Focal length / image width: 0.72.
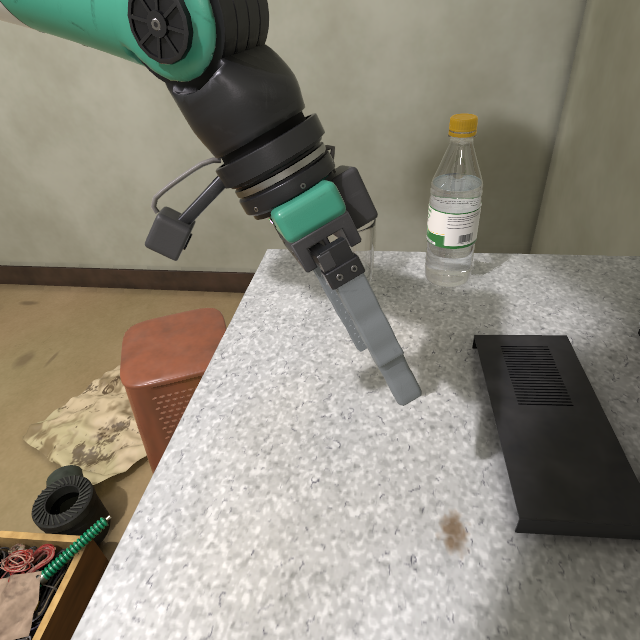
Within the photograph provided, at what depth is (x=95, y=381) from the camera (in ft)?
5.365

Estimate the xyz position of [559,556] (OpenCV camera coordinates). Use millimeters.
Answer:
(181, 179, 355)

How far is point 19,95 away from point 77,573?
1601 mm

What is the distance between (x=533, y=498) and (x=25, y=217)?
224.5 centimetres

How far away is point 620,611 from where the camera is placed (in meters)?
0.323

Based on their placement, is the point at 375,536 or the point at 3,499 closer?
the point at 375,536

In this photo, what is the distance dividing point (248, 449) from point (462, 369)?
246 millimetres

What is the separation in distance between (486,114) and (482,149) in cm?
10.7

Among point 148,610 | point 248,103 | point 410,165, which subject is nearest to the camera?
point 248,103

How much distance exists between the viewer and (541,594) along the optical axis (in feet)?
1.100

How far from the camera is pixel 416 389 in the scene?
0.307m

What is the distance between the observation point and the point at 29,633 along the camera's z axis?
94.3 cm

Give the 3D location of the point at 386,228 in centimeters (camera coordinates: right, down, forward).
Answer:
(24.8, -34.1, 175.1)

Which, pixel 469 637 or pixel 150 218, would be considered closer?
pixel 469 637

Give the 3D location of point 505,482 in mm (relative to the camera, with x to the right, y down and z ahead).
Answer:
(161, 141, 407)

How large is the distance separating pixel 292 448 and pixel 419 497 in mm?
126

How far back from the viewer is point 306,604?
0.341 meters

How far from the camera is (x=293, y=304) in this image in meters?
0.642

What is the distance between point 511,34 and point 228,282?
1.329m

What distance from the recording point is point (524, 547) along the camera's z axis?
0.362 m

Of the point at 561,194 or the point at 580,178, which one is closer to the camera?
the point at 580,178

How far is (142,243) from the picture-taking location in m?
1.984

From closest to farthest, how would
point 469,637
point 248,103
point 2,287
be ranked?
point 248,103, point 469,637, point 2,287
